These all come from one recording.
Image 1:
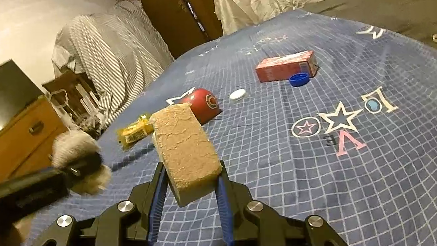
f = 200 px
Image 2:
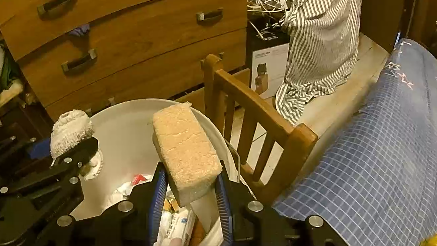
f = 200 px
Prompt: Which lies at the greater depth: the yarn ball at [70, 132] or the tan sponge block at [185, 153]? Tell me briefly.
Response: The yarn ball is the more distant one.

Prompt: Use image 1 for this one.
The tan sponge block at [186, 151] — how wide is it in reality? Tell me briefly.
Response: Maybe 2.9 centimetres.

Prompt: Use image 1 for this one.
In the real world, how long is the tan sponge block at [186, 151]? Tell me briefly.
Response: My estimate is 5.7 centimetres.

